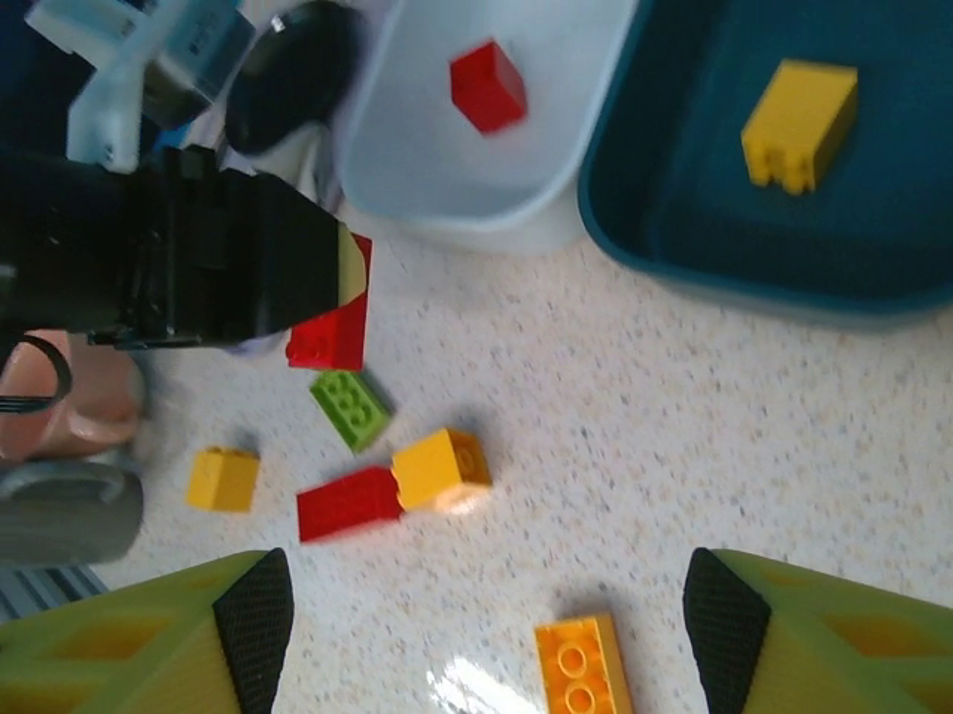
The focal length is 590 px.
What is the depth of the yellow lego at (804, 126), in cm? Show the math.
Real span ≈ 4.1 cm
Endpoints: (759, 100), (839, 146)
Span in the image = √((839 - 759)² + (146 - 100)²) = 92 px
Distance from the camera = focal length × real span / span in the image = 590 × 4.1 / 92 = 26.3 cm
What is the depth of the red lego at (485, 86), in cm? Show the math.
Real span ≈ 4.9 cm
Endpoints: (468, 52), (506, 127)
Span in the image = √((506 - 468)² + (127 - 52)²) = 84 px
Distance from the camera = focal length × real span / span in the image = 590 × 4.9 / 84 = 34.4 cm
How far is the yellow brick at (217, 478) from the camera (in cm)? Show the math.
Real span ≈ 4.2 cm
Endpoints: (192, 474), (254, 486)
Span in the image = √((254 - 192)² + (486 - 474)²) = 63 px
Distance from the camera = focal length × real span / span in the image = 590 × 4.2 / 63 = 39.3 cm
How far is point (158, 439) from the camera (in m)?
0.491
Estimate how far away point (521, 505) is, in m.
0.307
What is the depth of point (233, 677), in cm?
7.4
